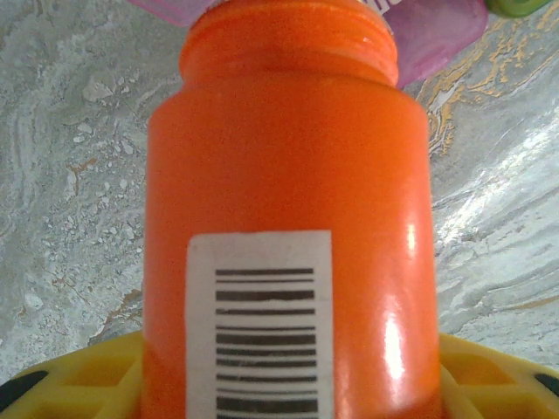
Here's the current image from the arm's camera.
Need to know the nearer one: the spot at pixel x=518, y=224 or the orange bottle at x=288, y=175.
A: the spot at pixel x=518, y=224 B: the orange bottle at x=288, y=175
B
